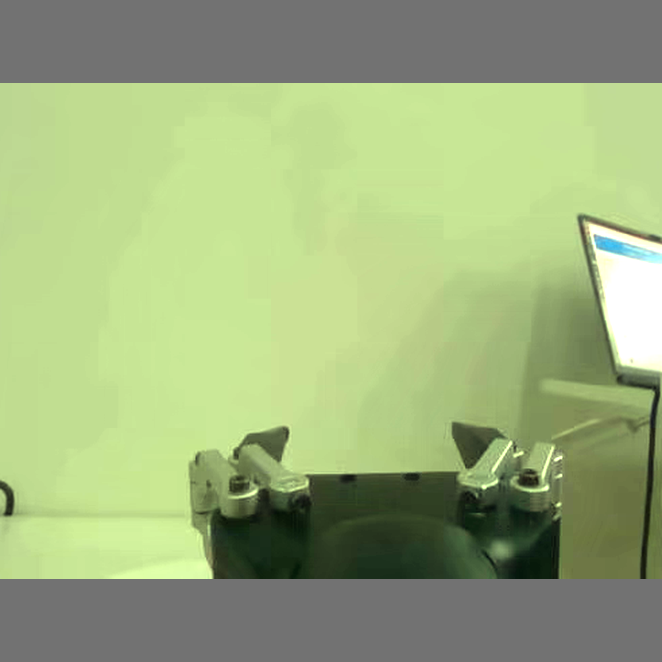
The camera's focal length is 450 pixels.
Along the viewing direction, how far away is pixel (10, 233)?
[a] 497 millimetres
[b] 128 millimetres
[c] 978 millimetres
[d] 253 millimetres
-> a
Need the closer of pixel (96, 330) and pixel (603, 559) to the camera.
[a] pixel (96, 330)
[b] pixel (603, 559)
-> a
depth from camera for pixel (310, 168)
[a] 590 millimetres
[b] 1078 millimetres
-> a
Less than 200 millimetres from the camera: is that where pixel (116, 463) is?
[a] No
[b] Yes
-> a
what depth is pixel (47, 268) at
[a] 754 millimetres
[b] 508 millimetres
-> b
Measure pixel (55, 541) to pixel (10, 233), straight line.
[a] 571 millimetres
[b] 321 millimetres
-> b
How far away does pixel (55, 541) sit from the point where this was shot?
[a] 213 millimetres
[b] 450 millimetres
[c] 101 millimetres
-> b
